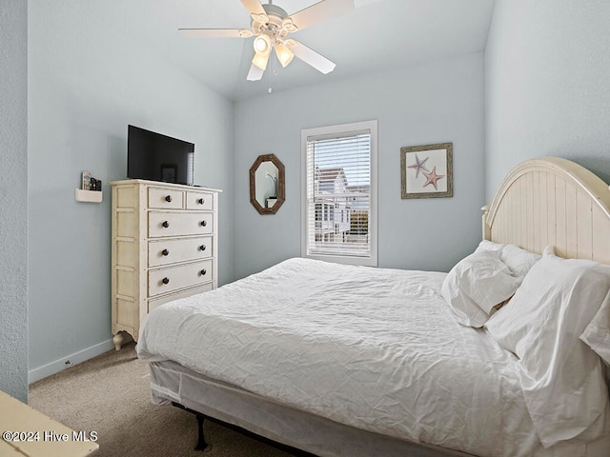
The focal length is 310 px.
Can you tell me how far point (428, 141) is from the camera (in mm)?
3189

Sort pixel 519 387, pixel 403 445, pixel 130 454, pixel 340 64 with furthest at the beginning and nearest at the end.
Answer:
pixel 340 64
pixel 130 454
pixel 403 445
pixel 519 387

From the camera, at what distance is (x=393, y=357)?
1.04 meters

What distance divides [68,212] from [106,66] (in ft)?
4.26

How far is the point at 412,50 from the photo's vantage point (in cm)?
310

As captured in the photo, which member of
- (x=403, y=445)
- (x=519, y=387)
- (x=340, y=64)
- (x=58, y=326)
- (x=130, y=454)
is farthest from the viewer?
(x=340, y=64)

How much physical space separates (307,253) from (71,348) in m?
2.40

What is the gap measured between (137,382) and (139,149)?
1.87 meters

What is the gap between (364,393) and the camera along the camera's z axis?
103 cm

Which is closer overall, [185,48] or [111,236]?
[111,236]

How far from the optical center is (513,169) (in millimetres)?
1721

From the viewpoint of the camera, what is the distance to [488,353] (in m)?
1.03

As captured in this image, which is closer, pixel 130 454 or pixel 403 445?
pixel 403 445

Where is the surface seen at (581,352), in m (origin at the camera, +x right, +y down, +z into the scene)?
(0.69, 0.31, 0.76)

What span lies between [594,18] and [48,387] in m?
3.40

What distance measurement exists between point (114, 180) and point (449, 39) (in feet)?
11.0

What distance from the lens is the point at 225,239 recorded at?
4.07 meters

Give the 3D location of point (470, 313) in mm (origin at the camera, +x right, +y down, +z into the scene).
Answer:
(699, 361, 1296)

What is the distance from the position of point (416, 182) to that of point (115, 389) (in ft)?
10.3

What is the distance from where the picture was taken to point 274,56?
11.1 feet

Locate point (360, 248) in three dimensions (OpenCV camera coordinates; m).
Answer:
(0.65, 0.23, 3.57)

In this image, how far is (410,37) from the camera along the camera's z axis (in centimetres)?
299

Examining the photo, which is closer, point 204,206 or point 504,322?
point 504,322
